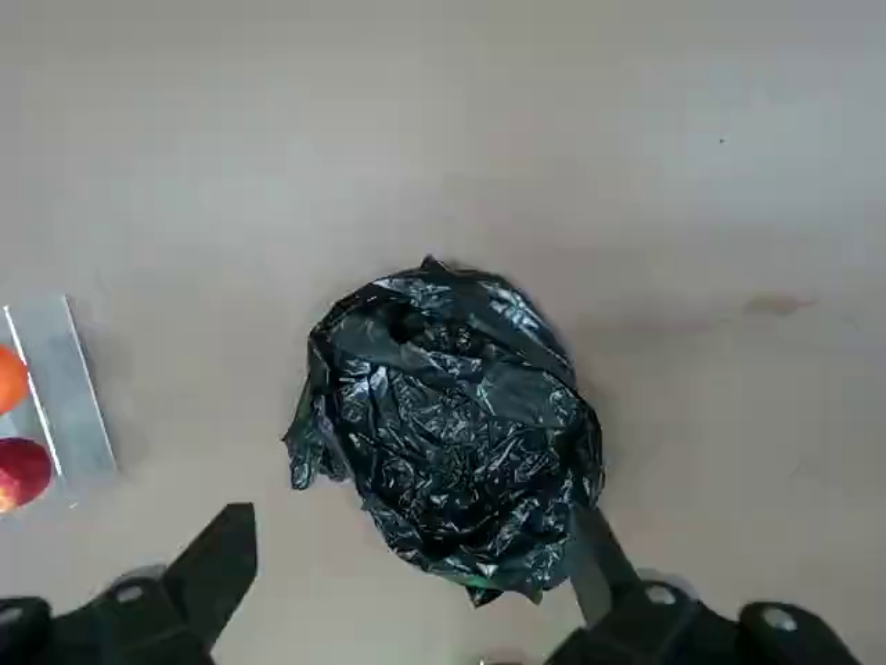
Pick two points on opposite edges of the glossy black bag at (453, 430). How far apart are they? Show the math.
Actual size ≈ 32.1 cm
Edge pixels: (384, 536), (534, 309)
Apparent size = √((534 - 384)² + (536 - 309)²) = 272 px
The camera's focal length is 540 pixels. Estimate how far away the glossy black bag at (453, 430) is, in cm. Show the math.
Distance = focal length × actual size / apparent size = 540 × 32.1 / 272 = 63.7 cm
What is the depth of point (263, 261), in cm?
60.2
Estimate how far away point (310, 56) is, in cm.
55.4
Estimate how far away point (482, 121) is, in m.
0.565
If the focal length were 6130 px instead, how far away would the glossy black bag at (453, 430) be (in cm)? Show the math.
Distance = focal length × actual size / apparent size = 6130 × 32.1 / 272 = 723.4 cm
